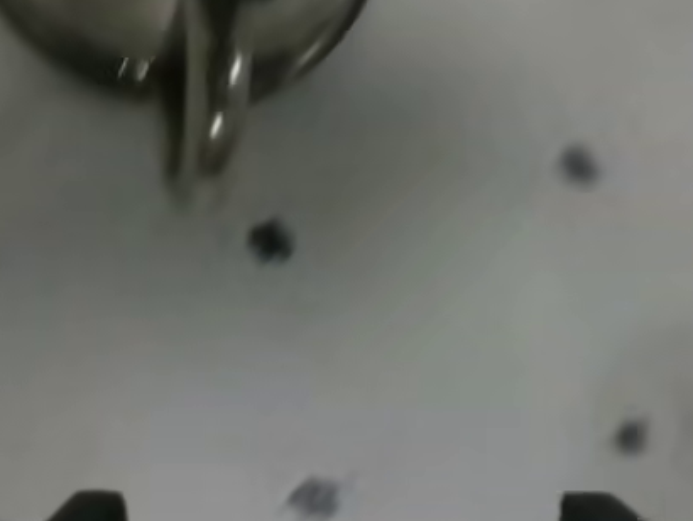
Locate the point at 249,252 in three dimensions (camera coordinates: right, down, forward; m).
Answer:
(-0.023, -0.002, 0.237)

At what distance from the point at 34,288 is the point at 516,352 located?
0.375 ft

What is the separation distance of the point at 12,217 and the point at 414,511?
0.371 ft

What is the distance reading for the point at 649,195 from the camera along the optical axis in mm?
268

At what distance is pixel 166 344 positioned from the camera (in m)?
0.229

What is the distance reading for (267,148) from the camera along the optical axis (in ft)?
0.793

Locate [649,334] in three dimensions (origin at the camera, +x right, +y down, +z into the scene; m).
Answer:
(0.076, 0.019, 0.262)

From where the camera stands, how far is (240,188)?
23.9cm

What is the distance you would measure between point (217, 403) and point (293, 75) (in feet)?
0.261

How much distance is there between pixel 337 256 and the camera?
24.3cm

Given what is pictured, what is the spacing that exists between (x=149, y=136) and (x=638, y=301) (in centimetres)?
12.8

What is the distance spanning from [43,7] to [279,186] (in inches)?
2.58

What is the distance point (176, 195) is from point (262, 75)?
0.117ft

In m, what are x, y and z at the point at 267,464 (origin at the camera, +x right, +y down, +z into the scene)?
(-0.018, 0.046, 0.232)

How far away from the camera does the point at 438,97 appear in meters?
0.255

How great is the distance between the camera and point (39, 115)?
22.8 centimetres

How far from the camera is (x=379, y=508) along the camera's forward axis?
238mm

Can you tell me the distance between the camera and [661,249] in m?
0.267
